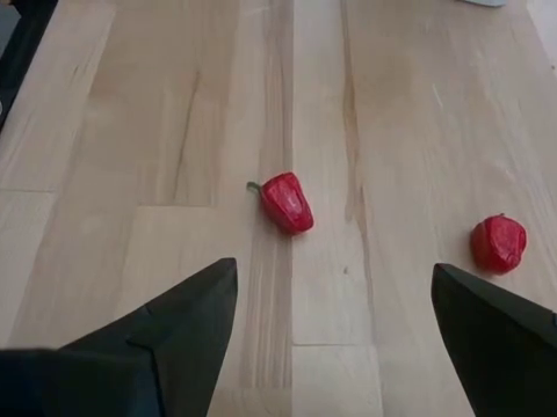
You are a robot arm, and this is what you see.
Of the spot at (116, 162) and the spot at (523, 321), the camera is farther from the spot at (116, 162).
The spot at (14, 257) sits 214 millimetres from the camera.
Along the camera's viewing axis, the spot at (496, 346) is 74 millimetres out.
